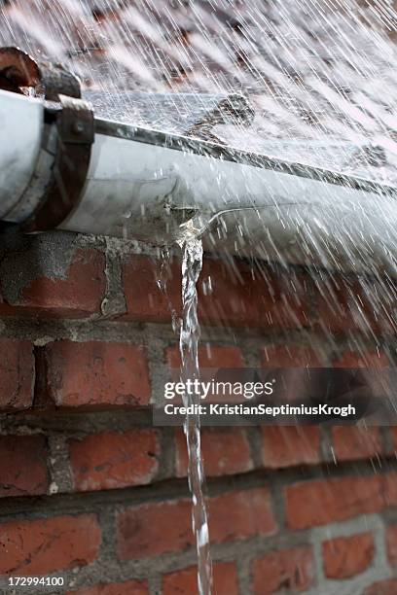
Can you tell me which is farther away, pixel (141,333) or the metal clamp on gutter?
Options: pixel (141,333) | the metal clamp on gutter
pixel (141,333)

Quick sanity check: the red brick seen at (224,295) more than 2000 mm out from the camera?
Options: Yes | No
No

Please determine how far apart the red brick seen at (224,295) and the metal clamp on gutter seen at (66,165) are.
Options: 2230 mm | 1138 mm | 581 mm | 297 mm
297 mm

What's the z-distance of pixel (343,460) from the camera?
Options: 1971 mm | 1186 mm
1186 mm

the depth at pixel (59,505)?
Options: 650 mm | 958 mm | 1413 mm
958 mm

Is the camera more than 3000 mm away from pixel (226,389)?
Options: No | Yes
No

